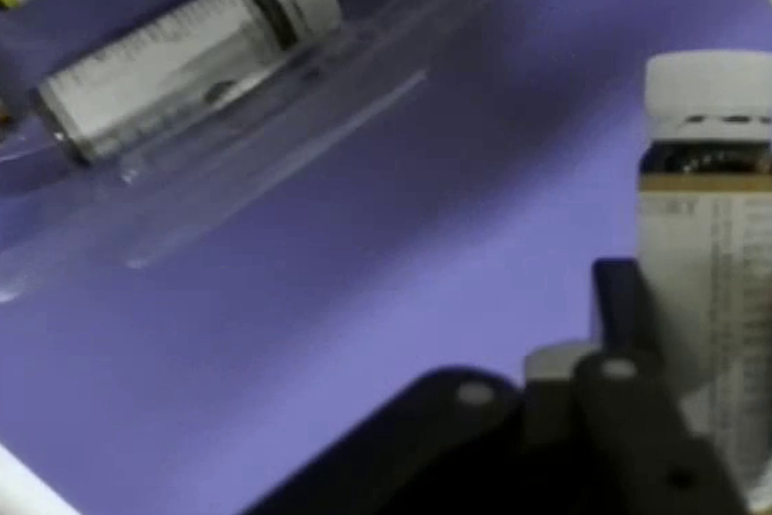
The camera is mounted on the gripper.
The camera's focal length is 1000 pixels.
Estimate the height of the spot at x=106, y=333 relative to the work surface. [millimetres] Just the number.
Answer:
0
